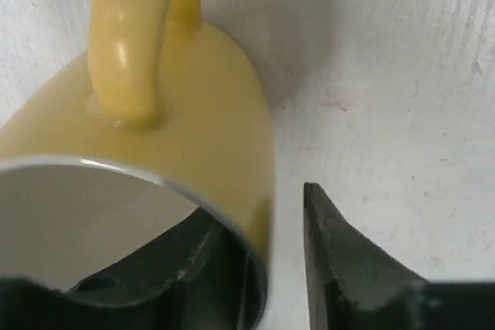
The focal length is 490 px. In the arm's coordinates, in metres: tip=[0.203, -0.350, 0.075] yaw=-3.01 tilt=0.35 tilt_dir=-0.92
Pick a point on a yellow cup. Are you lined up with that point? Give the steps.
Yellow cup: at (150, 129)
Spot straight below the gripper: (273, 190)
Error right in the picture ≈ -0.020 m
Error up in the picture ≈ 0.037 m
Picture right, in the arm's axes = (cos(yaw), sin(yaw)) = (cos(-3.01), sin(-3.01)) = (-0.991, -0.131)
Picture up, in the arm's axes = (-sin(yaw), cos(yaw)) = (0.131, -0.991)
Move = error right × picture right + error up × picture up = -0.020 × (-0.991, -0.131) + 0.037 × (0.131, -0.991) = (0.025, -0.034) m
New position = tip + move = (0.203, -0.350) + (0.025, -0.034) = (0.228, -0.384) m
Length of the move = √(0.025² + (-0.034)²) = 0.042 m
Lined up (within 0.02 m)? 0.042 ≥ 0.02, so no
